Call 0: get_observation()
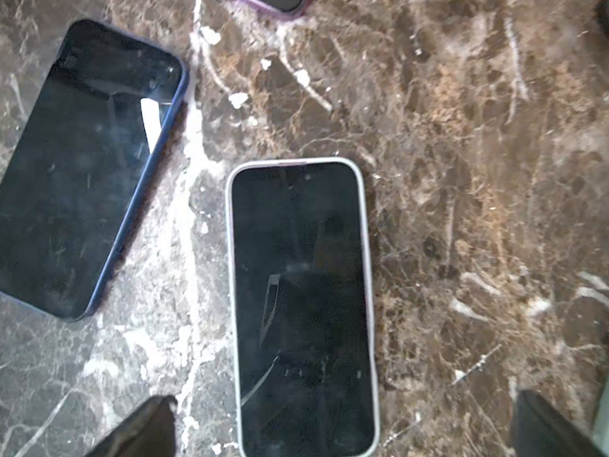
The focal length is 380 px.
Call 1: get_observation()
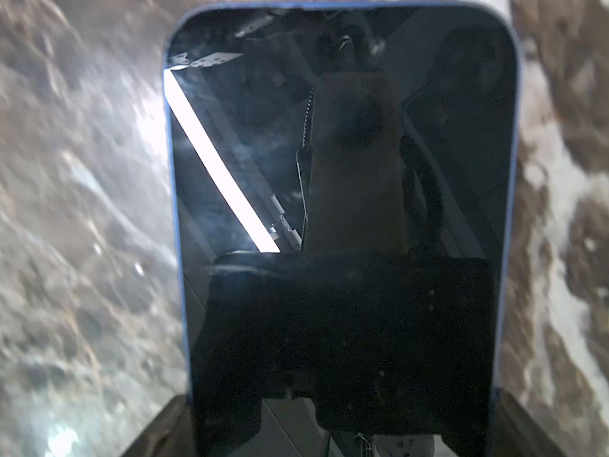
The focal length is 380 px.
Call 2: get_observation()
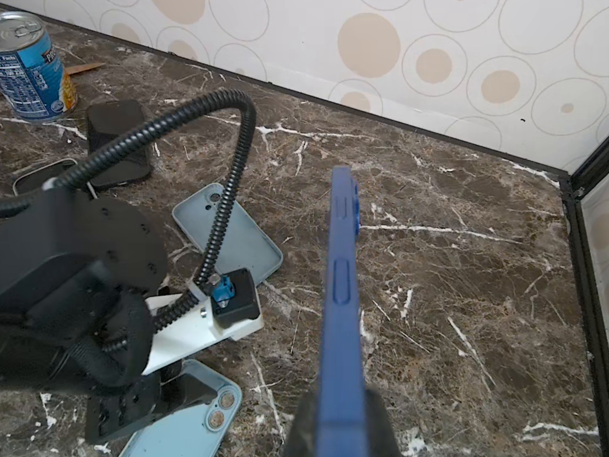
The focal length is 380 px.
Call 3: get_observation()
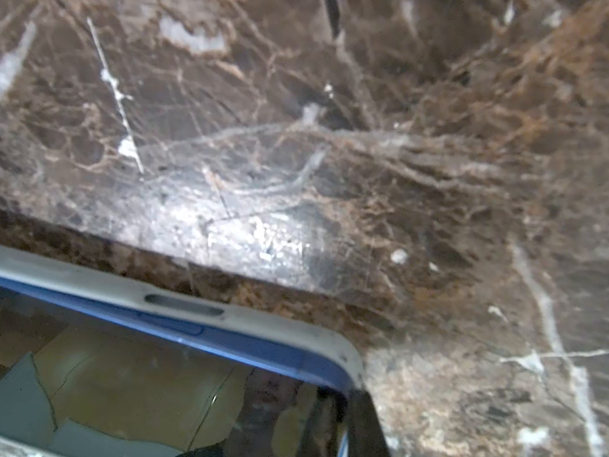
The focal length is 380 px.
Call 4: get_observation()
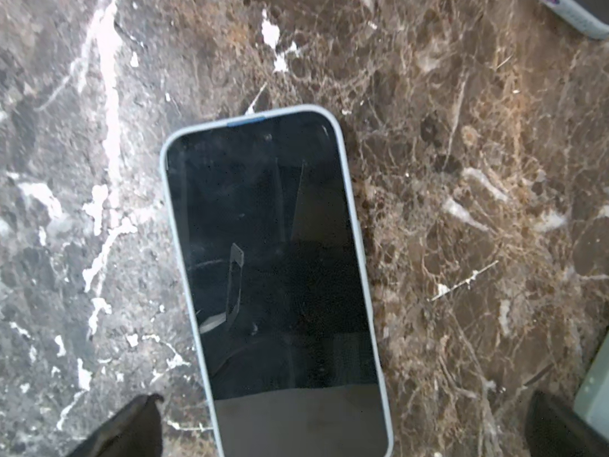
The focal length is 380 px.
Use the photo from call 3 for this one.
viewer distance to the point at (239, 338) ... 10.2 centimetres
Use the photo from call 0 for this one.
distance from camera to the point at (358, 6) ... 21.3 centimetres
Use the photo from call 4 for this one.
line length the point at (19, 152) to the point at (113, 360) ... 9.1 centimetres
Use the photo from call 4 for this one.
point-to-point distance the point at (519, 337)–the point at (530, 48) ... 12.4 centimetres
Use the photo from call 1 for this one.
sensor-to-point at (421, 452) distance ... 9.5 centimetres
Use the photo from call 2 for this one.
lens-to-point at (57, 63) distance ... 54.5 centimetres
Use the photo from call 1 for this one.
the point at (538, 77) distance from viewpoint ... 7.6 centimetres
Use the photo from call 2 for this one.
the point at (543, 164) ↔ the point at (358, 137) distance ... 34.8 centimetres
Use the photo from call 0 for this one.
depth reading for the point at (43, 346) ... 22.6 centimetres
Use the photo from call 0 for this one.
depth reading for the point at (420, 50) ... 21.0 centimetres
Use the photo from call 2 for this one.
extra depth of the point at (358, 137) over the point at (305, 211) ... 8.2 centimetres
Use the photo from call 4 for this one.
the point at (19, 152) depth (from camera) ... 16.7 centimetres
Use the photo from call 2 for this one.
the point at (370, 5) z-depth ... 53.7 centimetres
